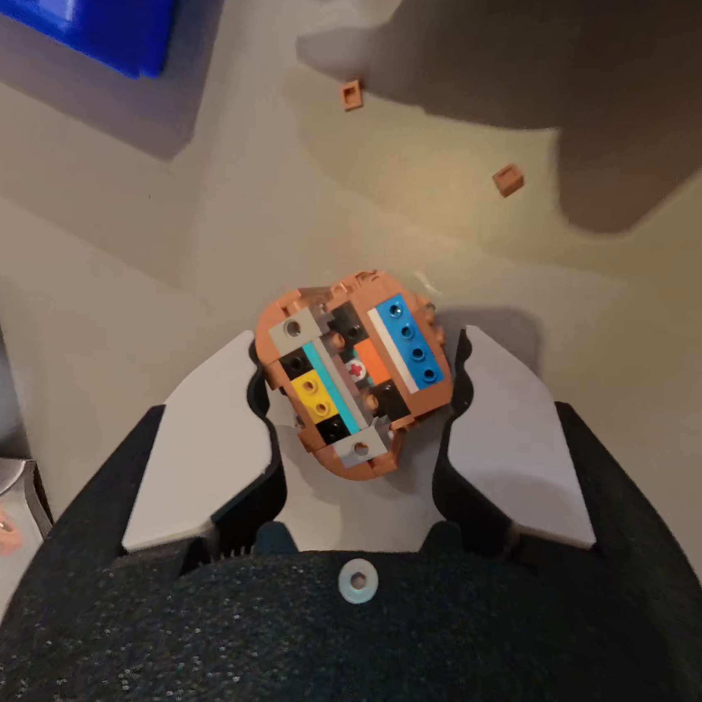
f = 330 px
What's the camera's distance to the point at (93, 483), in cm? 7.0
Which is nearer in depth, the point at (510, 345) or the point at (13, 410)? point at (510, 345)
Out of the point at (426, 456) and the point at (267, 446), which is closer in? point at (267, 446)
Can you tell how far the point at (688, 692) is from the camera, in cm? 4.1
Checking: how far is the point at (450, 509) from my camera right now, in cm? 7.2
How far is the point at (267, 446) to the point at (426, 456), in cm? 10.3
